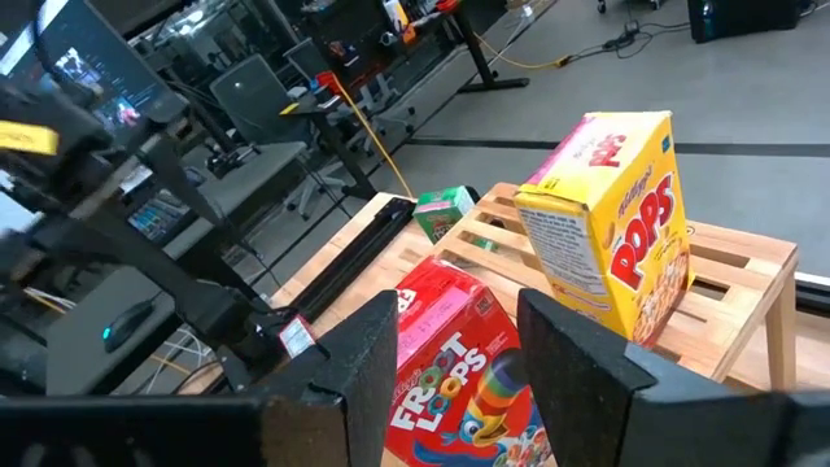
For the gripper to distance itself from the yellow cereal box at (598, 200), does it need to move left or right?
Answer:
left
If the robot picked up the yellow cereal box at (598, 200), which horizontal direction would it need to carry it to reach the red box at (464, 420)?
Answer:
left
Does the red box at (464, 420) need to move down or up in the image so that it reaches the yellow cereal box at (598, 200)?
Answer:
up
